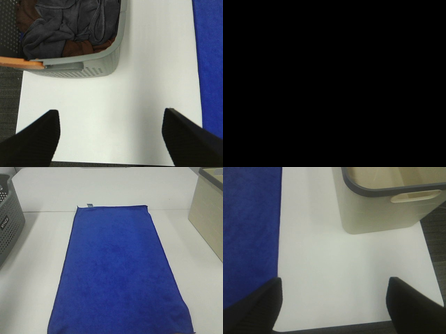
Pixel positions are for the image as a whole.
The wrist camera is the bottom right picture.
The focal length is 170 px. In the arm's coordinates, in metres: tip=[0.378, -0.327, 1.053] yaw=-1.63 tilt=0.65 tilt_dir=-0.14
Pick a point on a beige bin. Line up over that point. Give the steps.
Beige bin: at (380, 212)
Where the gripper would land: (323, 293)
Gap right in the picture ≈ 0.113 m
Gap up in the picture ≈ 0.163 m
Picture right, in the arm's axes = (cos(yaw), sin(yaw)) = (cos(-1.63), sin(-1.63)) = (-0.059, -0.998)
Picture up, in the arm's axes = (-sin(yaw), cos(yaw)) = (0.998, -0.059)
Move = gap right × picture right + gap up × picture up = 0.113 × (-0.059, -0.998) + 0.163 × (0.998, -0.059) = (0.156, -0.122) m
Goal = tip + move = (0.378, -0.327) + (0.156, -0.122) = (0.534, -0.449) m
Distance to move = √(0.156² + (-0.122)²) = 0.198 m
Already lined up (within 0.02 m)? 0.198 ≥ 0.02, so no
